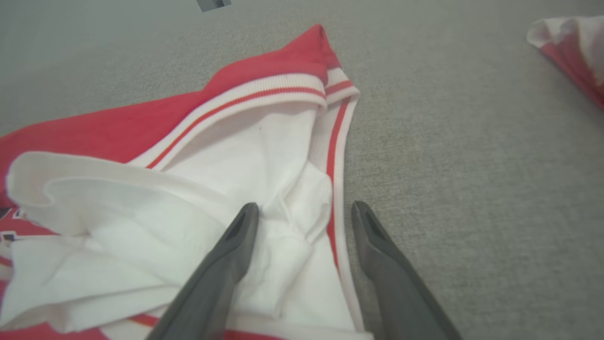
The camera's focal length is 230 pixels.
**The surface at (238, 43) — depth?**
0.199 m

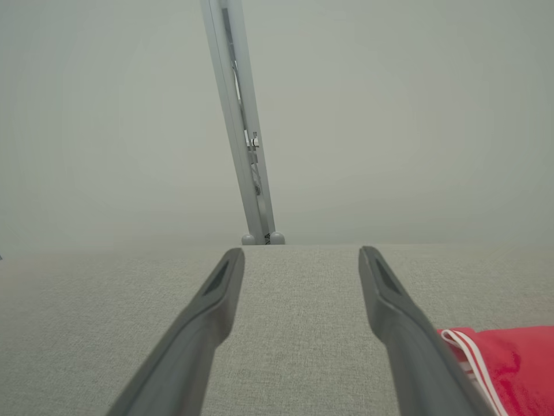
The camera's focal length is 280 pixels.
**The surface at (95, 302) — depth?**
0.376 m

